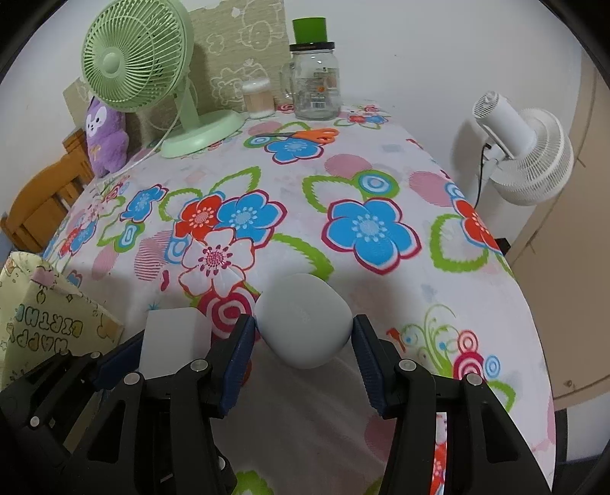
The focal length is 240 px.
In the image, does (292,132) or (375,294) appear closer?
(375,294)

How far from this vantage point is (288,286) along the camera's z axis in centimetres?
12.6

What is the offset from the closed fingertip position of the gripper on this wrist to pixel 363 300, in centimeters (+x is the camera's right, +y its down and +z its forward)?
(3.9, -1.0, 2.1)

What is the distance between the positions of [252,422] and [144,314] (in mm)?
123

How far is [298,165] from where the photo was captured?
256 mm

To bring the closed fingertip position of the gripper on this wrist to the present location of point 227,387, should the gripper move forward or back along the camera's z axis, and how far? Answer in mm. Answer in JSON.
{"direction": "back", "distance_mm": 58}

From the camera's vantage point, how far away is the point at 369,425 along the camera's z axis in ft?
0.339

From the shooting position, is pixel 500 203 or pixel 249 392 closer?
pixel 249 392

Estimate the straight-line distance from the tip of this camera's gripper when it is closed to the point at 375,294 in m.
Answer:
0.055

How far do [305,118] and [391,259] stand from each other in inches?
12.12

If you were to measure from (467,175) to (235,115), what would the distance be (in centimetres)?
70.3

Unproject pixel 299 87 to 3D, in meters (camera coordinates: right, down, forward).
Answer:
(-0.007, -0.282, 0.304)

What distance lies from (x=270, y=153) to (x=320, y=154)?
0.065 m

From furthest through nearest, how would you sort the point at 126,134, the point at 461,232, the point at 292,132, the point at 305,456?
1. the point at 126,134
2. the point at 292,132
3. the point at 461,232
4. the point at 305,456

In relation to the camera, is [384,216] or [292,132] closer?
[384,216]

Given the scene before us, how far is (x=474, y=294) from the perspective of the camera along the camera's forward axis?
5.54 inches

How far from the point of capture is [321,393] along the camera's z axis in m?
0.118

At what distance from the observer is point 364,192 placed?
0.216 metres

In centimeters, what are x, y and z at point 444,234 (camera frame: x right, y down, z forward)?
(12.3, -2.3, 17.7)

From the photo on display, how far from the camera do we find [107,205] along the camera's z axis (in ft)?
0.933

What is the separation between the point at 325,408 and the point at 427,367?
0.217 feet

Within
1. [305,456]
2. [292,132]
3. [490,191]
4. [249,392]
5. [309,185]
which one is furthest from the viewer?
[490,191]

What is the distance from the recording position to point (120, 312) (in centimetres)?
16.2

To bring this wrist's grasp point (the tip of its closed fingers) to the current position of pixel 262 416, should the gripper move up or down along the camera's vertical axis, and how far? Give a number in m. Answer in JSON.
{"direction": "down", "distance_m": 0.053}

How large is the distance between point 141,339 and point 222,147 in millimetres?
306

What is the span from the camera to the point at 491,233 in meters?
0.849

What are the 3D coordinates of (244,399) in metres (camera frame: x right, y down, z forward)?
(-0.035, 0.082, 0.119)
